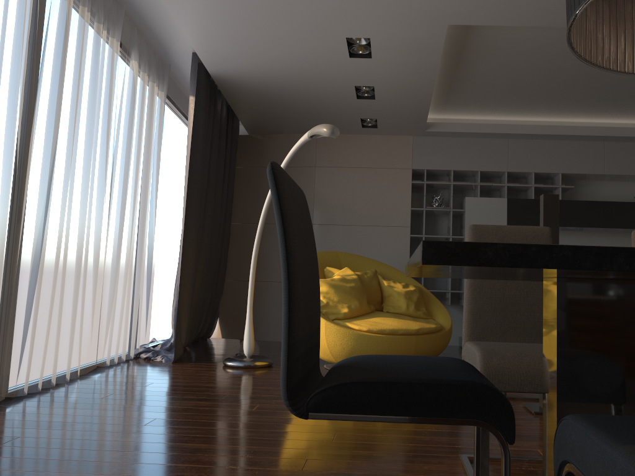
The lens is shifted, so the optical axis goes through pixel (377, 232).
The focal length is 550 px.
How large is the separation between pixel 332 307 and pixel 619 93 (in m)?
3.61

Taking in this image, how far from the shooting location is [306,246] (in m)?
1.36

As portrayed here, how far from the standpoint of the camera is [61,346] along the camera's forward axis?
3434 millimetres

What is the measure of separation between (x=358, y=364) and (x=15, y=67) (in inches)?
100.0

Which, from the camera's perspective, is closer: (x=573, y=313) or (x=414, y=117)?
(x=573, y=313)

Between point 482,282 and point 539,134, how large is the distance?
14.8ft

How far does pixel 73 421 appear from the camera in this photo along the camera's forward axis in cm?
258

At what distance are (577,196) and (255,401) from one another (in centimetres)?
508

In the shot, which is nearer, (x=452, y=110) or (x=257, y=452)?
(x=257, y=452)

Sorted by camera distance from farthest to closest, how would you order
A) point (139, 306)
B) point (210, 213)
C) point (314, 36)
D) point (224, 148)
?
point (224, 148), point (210, 213), point (139, 306), point (314, 36)

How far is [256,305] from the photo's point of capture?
6504 mm

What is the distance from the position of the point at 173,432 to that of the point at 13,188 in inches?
60.4

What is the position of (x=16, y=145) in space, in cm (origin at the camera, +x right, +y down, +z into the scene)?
(-187, -45, 283)

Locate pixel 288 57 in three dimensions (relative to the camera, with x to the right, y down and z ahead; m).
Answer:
(-0.72, -1.42, 4.40)

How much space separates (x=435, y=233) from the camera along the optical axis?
22.3 feet

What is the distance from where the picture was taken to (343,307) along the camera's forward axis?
4.29 m

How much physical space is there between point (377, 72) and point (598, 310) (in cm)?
371

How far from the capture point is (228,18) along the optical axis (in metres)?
3.79

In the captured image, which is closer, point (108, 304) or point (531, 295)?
point (531, 295)

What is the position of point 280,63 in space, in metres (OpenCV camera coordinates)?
(-0.80, -1.41, 4.53)

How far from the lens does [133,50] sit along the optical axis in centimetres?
434

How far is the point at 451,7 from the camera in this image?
3.53 metres

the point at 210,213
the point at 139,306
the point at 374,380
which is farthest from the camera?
the point at 210,213
